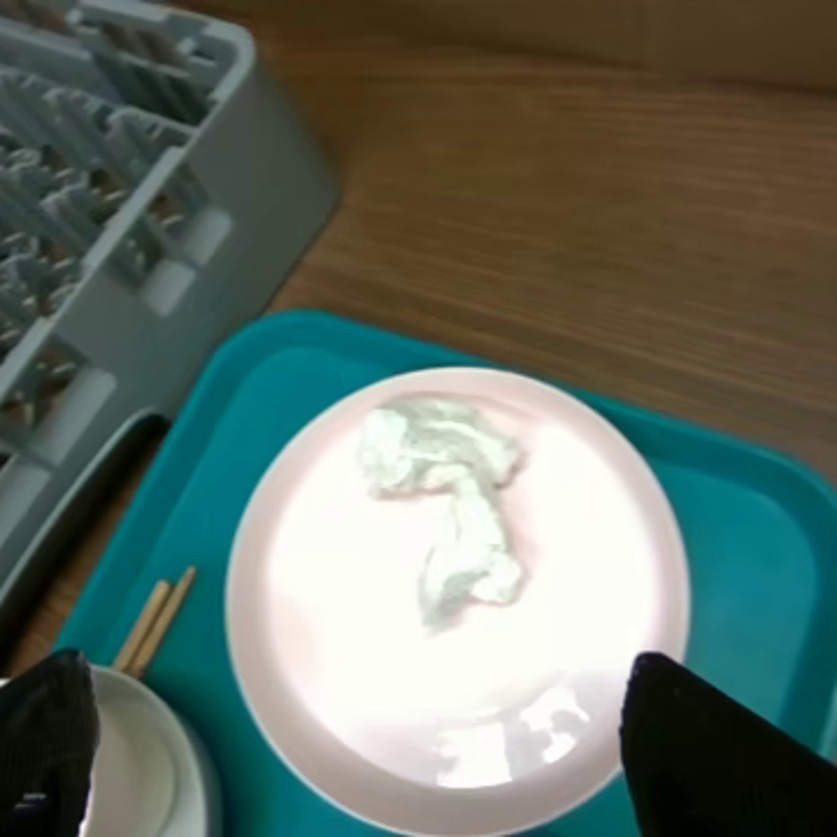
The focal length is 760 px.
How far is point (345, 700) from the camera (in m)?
0.31
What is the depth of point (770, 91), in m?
0.37
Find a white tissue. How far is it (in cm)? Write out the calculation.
Position in the image: (433, 452)
Edges: (416, 399), (498, 604)
Size in pixels = sqrt((498 - 416)^2 + (604 - 399)^2) = 221 px
Actual size ≈ 9.5 cm
Distance = focal length * actual size / size in pixels = 760 * 9.5 / 221 = 32.7 cm
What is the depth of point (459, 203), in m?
0.40
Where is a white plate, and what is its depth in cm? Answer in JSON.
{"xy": [447, 731], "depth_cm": 29.6}
